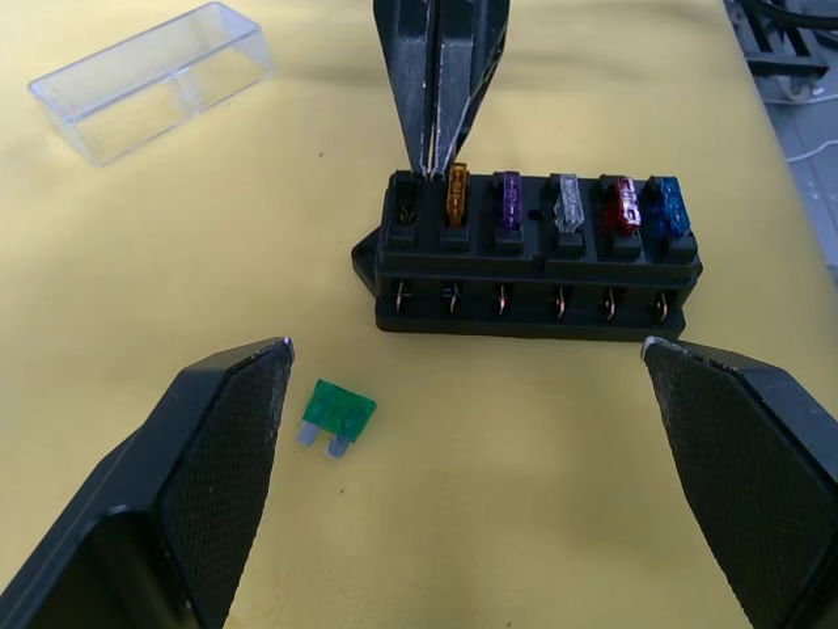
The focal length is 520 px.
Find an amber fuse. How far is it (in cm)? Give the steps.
Position in the image: (457, 193)
Endpoints: (454, 227), (459, 163)
Size in pixels = sqrt((459 - 454)**2 + (227 - 163)**2) = 64 px
Real size ~ 1.9 cm
Depth = focal length * real size / size in pixels = 520 * 1.9 / 64 = 15.4 cm
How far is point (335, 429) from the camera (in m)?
0.146
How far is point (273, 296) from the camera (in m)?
0.180
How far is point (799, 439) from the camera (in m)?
0.062
